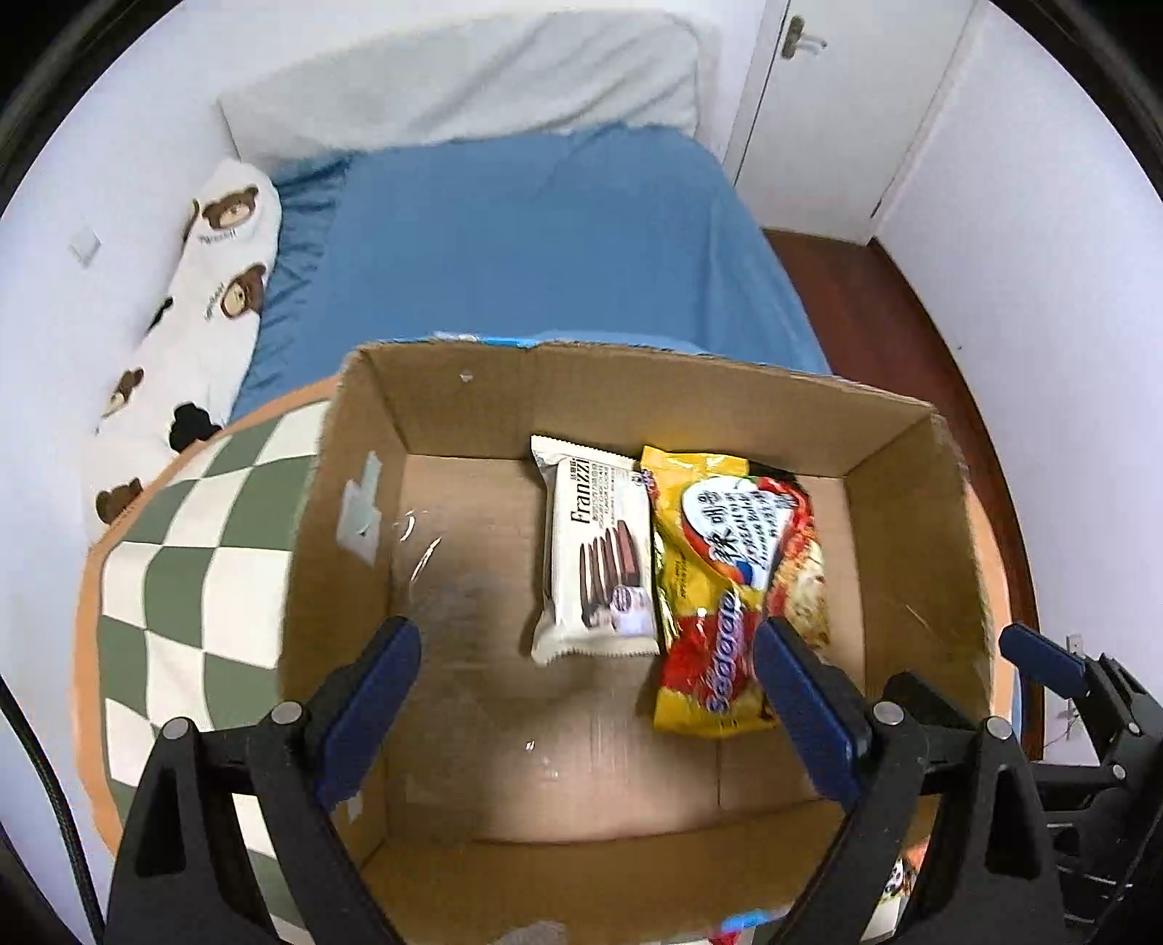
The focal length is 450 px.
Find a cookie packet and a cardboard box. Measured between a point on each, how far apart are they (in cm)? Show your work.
Cookie packet: at (600, 582), depth ≈ 22.5 cm
Cardboard box: at (538, 795), depth ≈ 20.9 cm
Difference across the image ≈ 12.7 cm
Depth difference = 22.5 − 20.9 = 1.6 cm
Total distance = √(difference across the image² + depth difference²) = √(12.7² + 1.6²) = 12.8 cm
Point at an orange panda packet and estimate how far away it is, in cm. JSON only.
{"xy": [736, 549], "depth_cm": 23.2}
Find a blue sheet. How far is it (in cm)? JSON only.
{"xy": [608, 234], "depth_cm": 84.7}
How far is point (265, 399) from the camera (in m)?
0.689
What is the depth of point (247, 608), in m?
0.217
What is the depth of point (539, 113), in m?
0.977
